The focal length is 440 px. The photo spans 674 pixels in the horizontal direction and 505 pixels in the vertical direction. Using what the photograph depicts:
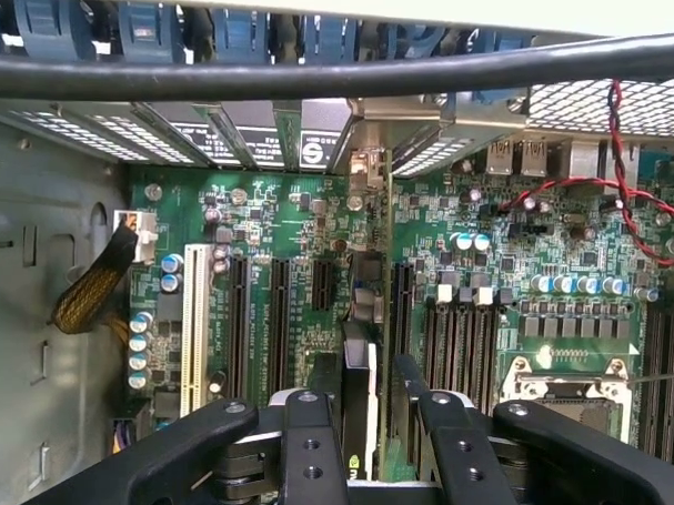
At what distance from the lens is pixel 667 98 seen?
0.479 feet

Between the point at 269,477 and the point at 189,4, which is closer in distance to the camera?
the point at 189,4

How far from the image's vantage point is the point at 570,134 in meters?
0.20

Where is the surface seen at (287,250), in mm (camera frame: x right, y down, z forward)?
(-25, -1, 221)

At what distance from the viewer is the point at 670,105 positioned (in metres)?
0.15

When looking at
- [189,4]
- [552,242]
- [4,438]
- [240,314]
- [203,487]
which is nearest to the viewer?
[189,4]

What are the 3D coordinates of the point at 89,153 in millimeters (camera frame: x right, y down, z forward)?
(-103, -41, 178)

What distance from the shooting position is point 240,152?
0.589 ft

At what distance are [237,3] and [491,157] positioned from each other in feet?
0.56

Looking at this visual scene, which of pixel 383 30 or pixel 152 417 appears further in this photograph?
pixel 152 417

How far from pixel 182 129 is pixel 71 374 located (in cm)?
11.5

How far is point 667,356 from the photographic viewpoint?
9.38 inches

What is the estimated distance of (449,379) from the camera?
22.8 centimetres

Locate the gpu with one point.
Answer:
[358,387]

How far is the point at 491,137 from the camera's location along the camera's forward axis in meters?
0.13

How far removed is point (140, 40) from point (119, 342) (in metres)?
0.17

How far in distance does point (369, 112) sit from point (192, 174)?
0.13 metres

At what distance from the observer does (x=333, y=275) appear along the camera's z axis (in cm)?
22.3
